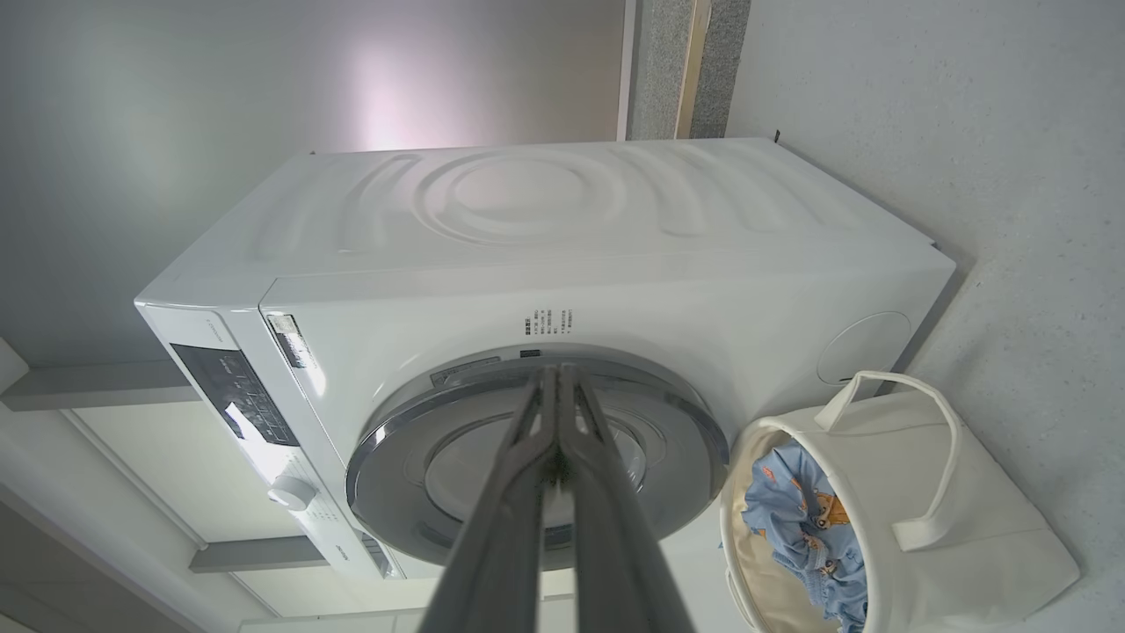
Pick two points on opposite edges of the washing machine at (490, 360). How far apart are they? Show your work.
Actual size ≈ 79.5 cm
Edges: (185, 374), (906, 343)
Size in pixels = √((906 − 185)² + (374 − 343)²) = 722 px
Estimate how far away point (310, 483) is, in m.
0.57
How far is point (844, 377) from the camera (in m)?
0.52
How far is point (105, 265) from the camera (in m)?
1.21
